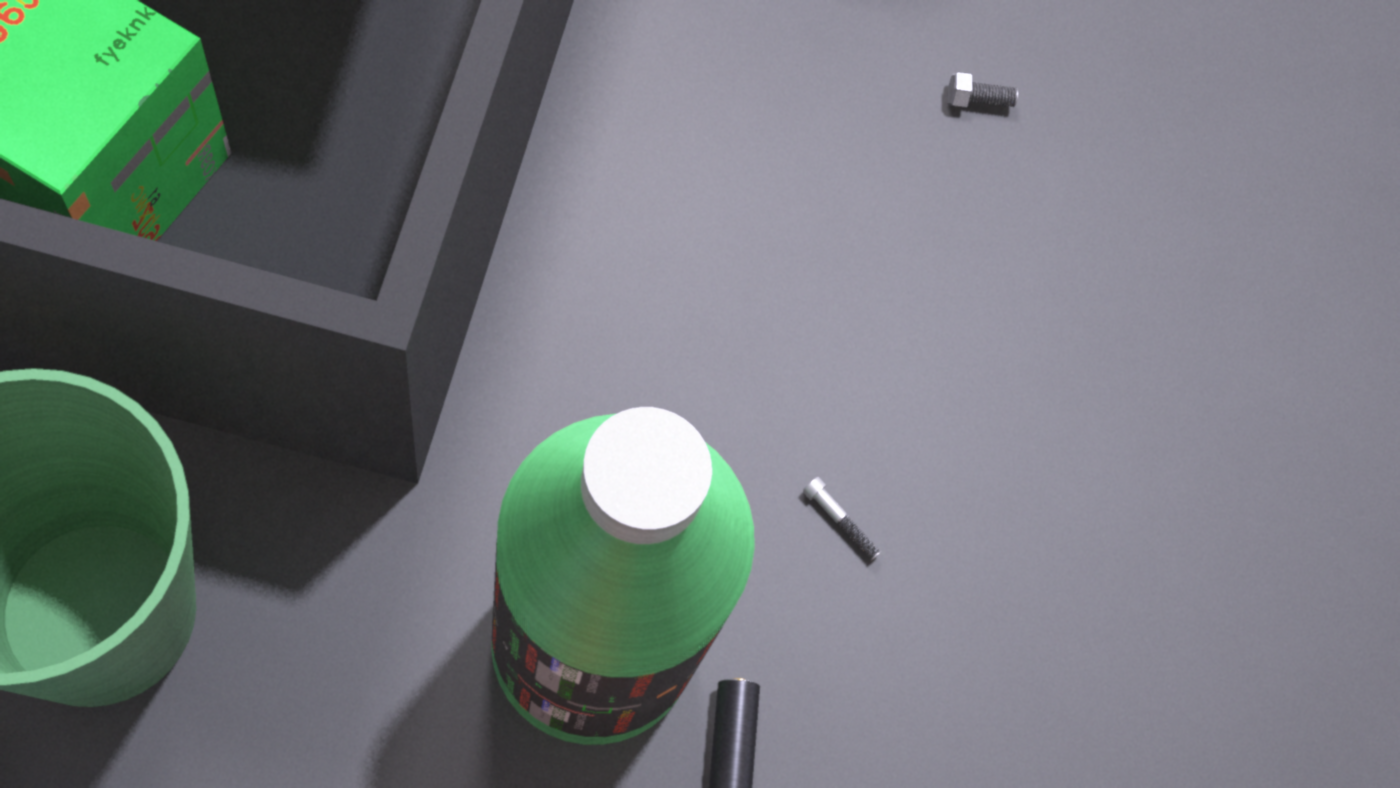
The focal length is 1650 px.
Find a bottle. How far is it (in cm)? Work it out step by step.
Pixel: (615, 572)
Opposite edges: (501, 507), (716, 636)
Size in pixels = √((716 − 501)² + (636 − 507)²) = 251 px
Physical size ≈ 6.6 cm
Distance from the camera = focal length × physical size ÷ size in pixels = 1650 × 6.6 ÷ 251 = 43.4 cm
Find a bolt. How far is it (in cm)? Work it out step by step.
Pixel: (978, 92)
Opposite edges: (947, 90), (1017, 90)
Size in pixels = 1017 − 947 = 70 px
Physical size ≈ 2.9 cm
Distance from the camera = focal length × physical size ÷ size in pixels = 1650 × 2.9 ÷ 70 = 68.4 cm
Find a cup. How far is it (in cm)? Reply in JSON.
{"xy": [89, 542], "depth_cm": 54.5}
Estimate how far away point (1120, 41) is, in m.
0.677
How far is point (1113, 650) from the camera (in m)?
0.582
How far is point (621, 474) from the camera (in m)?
0.386
